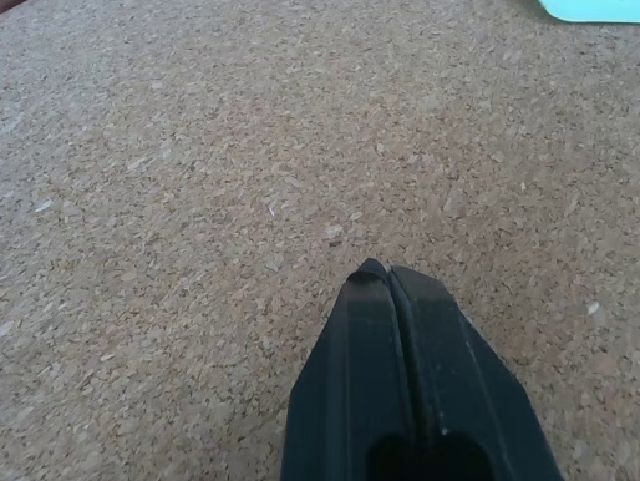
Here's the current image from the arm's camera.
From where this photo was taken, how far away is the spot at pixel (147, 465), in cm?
9 centimeters
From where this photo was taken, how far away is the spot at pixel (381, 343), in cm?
7 centimeters
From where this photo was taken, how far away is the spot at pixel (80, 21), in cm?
20 centimeters
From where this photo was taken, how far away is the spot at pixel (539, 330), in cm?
10 centimeters
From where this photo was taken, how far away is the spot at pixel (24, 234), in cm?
13 centimeters
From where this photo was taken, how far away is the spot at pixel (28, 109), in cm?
16 centimeters
